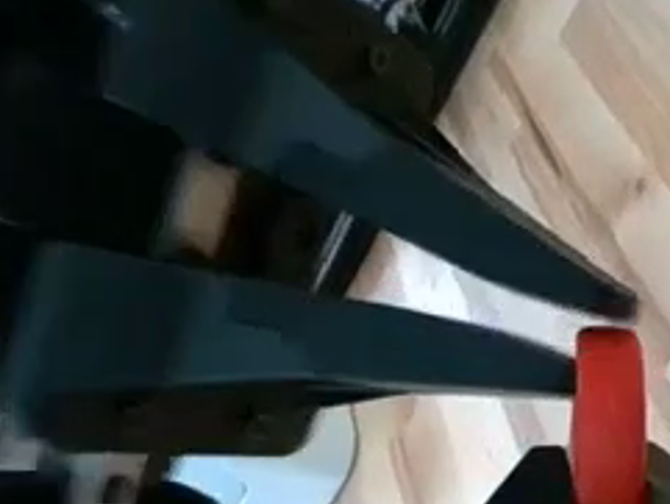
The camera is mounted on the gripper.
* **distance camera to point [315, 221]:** 0.167 meters
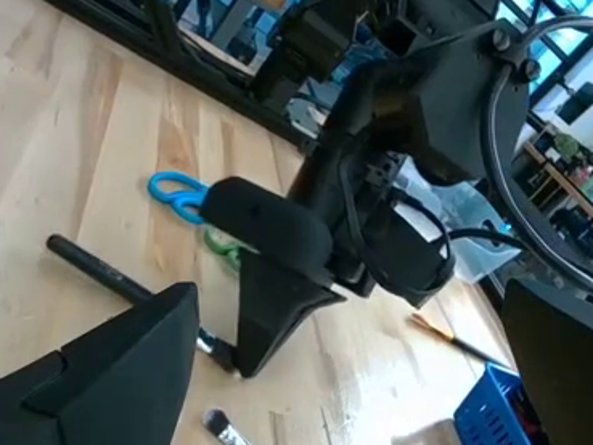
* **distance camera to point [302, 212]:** 0.245 meters
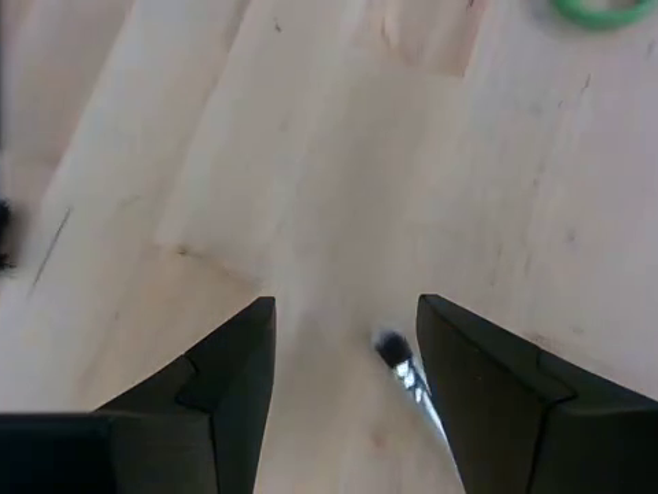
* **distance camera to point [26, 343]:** 0.153 meters
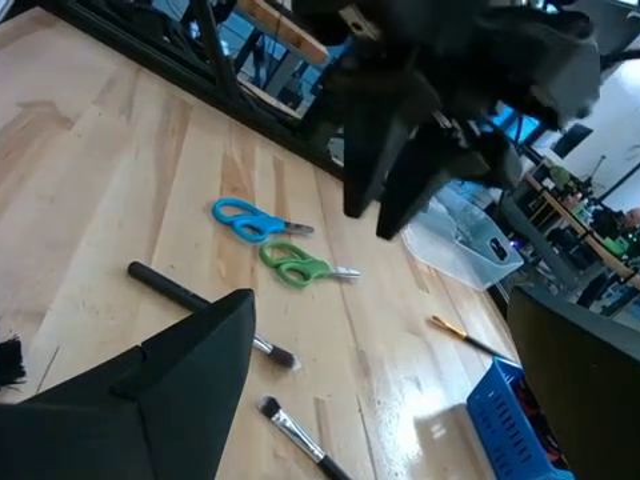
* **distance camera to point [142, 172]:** 0.392 meters
